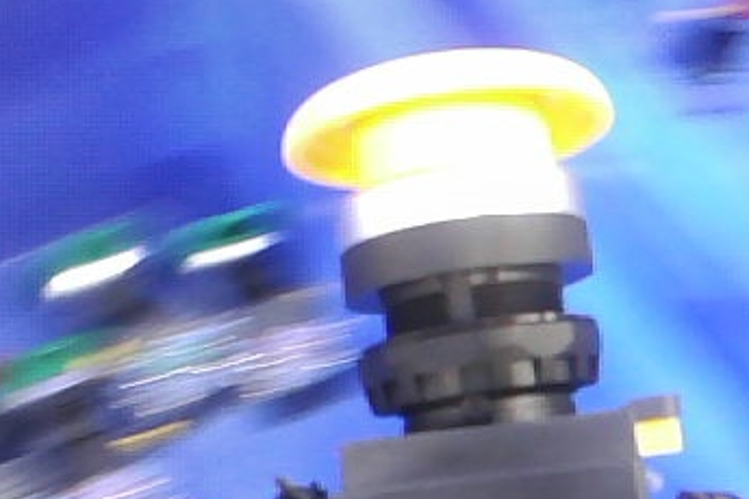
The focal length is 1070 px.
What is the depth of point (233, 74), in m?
0.369
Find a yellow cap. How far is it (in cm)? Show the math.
Location: (435, 111)
Edges: (282, 137), (604, 90)
Size in the image = √((604 − 282)² + (137 − 90)²) = 325 px
Real size ≈ 3.7 cm
Depth = focal length × real size ÷ size in the image = 1070 × 3.7 ÷ 325 = 12.2 cm
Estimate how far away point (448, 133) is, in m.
0.114
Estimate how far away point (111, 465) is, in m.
0.358
